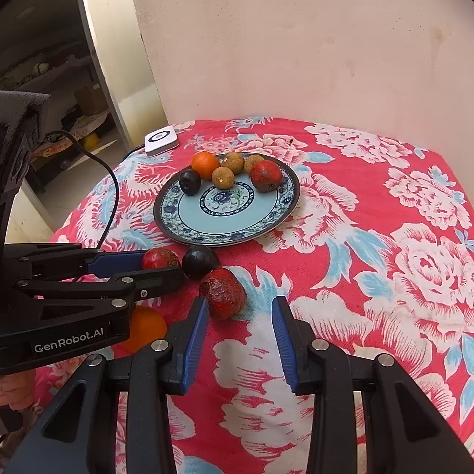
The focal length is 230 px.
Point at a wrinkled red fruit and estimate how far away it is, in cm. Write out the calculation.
Location: (225, 295)
Edges: (210, 271), (234, 314)
Apparent span = √((234 − 210)² + (314 − 271)²) = 49 px
Physical span ≈ 3.1 cm
Depth = focal length × physical span ÷ apparent span = 230 × 3.1 ÷ 49 = 14.6 cm
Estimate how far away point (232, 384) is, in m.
0.121
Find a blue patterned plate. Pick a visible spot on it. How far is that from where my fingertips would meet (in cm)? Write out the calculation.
Where the fingertips would meet: pixel (243, 307), depth ≈ 12.9 cm
Blue patterned plate: pixel (215, 218), depth ≈ 21.1 cm
Forward = object depth − fingertip depth = 21.1 − 12.9 = 8.2 cm
Right of the fingertips ≈ -2.6 cm
Down from the fingertips ≈ -6.3 cm
Total distance = √(forward² + right² + down²) = √(8.2² + (-2.6)² + (-6.3)²) = 10.7 cm
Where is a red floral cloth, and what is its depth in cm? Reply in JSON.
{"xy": [379, 257], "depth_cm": 16.0}
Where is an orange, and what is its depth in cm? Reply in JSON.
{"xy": [205, 163], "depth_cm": 23.0}
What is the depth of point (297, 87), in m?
0.294
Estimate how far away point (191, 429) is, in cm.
10.2
